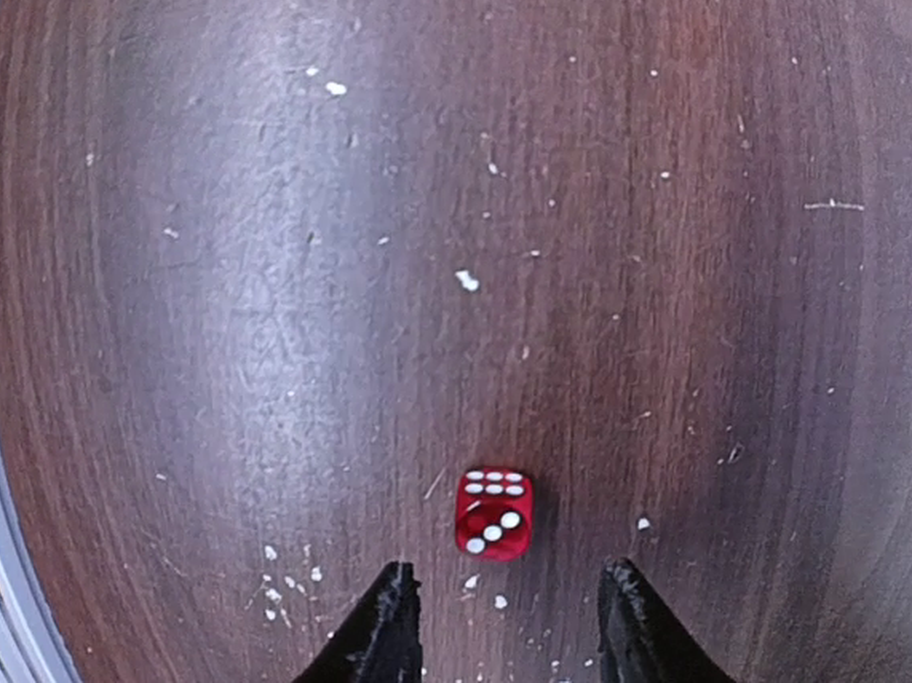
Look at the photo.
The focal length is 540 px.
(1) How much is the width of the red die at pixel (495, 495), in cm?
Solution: Roughly 1.6 centimeters.
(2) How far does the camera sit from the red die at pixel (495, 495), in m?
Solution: It's roughly 0.109 meters from the lens.
